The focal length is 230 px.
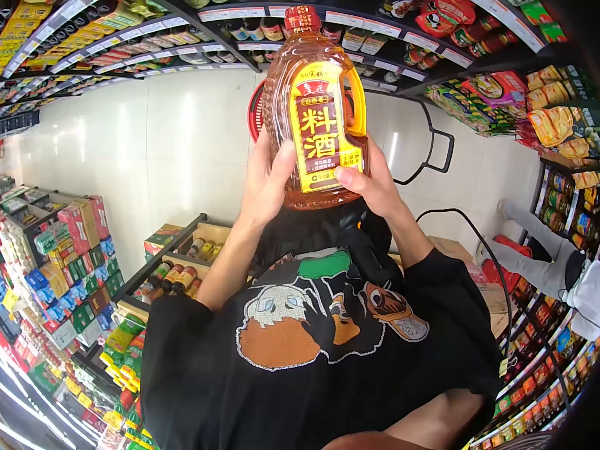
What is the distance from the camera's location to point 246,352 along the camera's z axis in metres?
0.204

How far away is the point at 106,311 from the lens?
1.436 m

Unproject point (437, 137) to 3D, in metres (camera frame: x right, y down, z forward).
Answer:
(0.805, -0.487, 1.080)

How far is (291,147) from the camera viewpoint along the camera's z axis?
20.3 centimetres

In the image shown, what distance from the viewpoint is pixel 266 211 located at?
26.0 centimetres

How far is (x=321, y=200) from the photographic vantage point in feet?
0.938

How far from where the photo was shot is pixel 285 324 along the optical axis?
23.3cm

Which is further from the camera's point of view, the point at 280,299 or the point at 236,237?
the point at 236,237

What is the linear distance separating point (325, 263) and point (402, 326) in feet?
0.446

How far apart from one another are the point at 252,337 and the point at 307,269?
0.118 m

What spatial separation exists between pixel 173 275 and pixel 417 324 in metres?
0.965

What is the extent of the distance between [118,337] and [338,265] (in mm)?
798

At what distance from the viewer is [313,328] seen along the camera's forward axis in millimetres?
225

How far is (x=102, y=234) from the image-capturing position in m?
1.395

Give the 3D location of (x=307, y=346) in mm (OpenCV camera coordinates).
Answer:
(10, 120, 206)

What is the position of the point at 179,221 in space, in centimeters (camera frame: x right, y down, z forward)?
(-84.1, -1.8, 146.6)

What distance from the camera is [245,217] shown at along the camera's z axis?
29.0 centimetres

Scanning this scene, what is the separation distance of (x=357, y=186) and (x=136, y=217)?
175.2cm

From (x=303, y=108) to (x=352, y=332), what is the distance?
232 millimetres
